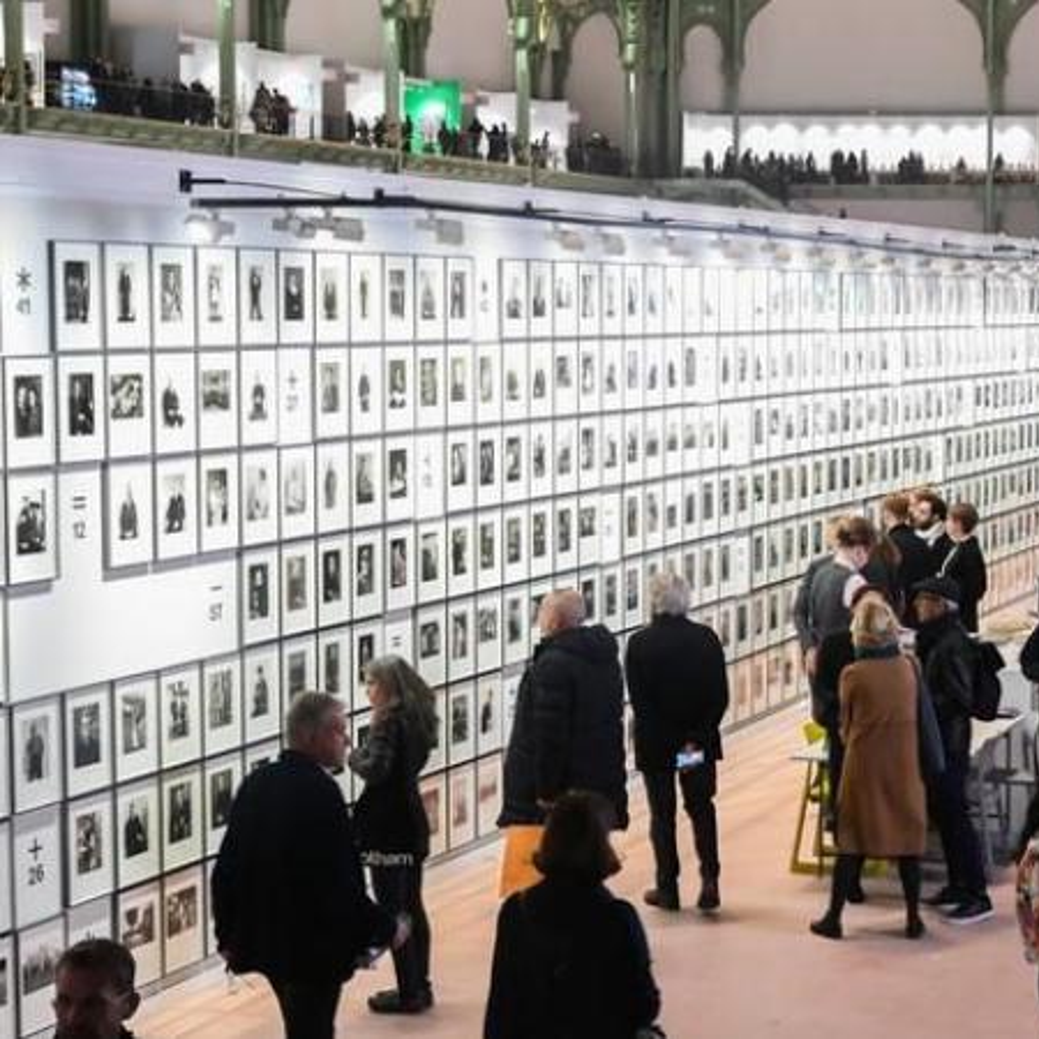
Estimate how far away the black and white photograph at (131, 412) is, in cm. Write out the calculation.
Endpoints: (127, 355), (130, 456)
Real size ~ 39.9 cm
Apparent size = sqrt((130 - 127)**2 + (456 - 355)**2) = 101 px
Focal length ~ 2410 px
Depth = focal length * real size / apparent size = 2410 * 39.9 / 101 = 952.1 cm
